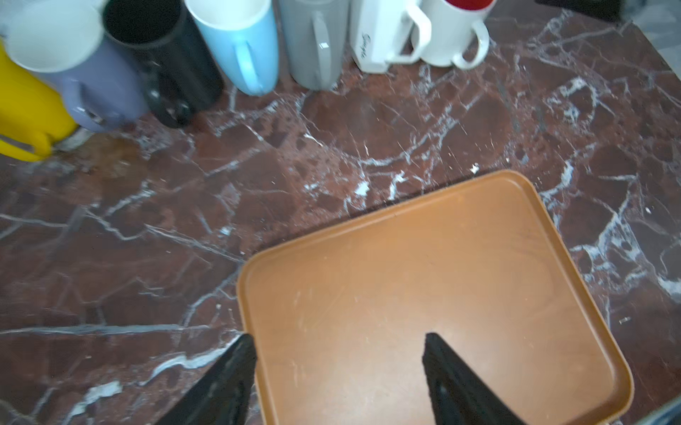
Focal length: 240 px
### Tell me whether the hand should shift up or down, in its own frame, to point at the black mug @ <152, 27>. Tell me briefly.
The gripper should go up.

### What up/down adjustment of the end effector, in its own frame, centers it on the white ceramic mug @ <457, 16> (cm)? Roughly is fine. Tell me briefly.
You'd move 16 centimetres up.

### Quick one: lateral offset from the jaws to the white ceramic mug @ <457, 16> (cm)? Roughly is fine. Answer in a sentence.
Taken left-right from the claw, the white ceramic mug @ <457, 16> is located 15 centimetres to the right.

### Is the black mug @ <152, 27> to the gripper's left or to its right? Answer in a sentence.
Relative to the gripper, the black mug @ <152, 27> is on the left.

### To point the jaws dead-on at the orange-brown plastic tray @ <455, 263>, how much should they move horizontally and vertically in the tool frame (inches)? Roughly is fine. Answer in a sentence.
The gripper should go 6 inches to the right and 4 inches down.

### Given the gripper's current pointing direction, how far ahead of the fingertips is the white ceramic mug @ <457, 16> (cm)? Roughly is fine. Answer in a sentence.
Along where the gripper points, the separation between its tips and the white ceramic mug @ <457, 16> is 30 centimetres.

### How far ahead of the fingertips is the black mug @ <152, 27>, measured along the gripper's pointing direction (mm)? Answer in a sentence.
The black mug @ <152, 27> lies ahead of the gripper tips, along the gripper axis, by 273 millimetres.

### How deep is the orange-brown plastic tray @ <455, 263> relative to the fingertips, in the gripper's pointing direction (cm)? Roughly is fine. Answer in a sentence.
The forward offset of the orange-brown plastic tray @ <455, 263> from the gripper's fingertips along the tool axis is 17 centimetres.

